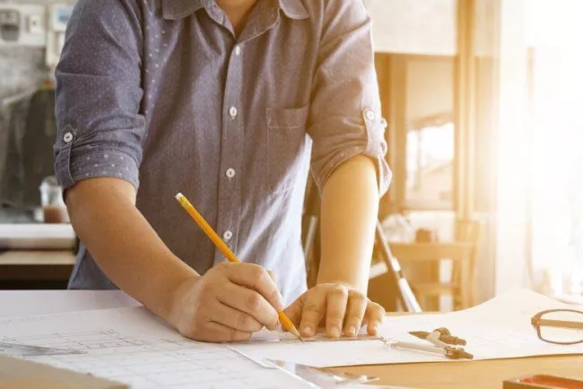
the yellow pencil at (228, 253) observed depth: 105 centimeters
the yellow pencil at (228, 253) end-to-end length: 17 centimeters
